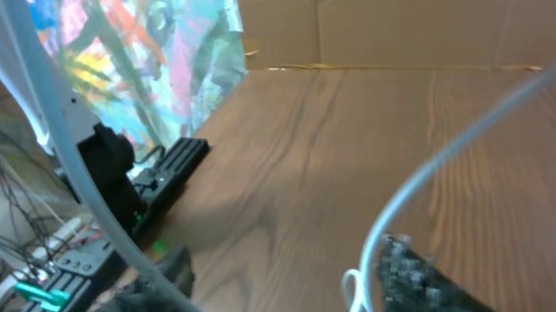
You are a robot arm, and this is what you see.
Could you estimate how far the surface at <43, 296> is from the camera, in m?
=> 0.384
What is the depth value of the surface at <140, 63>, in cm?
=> 104.9
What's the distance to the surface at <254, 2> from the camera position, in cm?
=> 80.3
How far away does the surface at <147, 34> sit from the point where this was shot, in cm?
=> 97.4
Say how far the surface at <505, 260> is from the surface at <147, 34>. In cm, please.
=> 101.0
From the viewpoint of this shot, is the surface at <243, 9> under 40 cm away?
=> No.
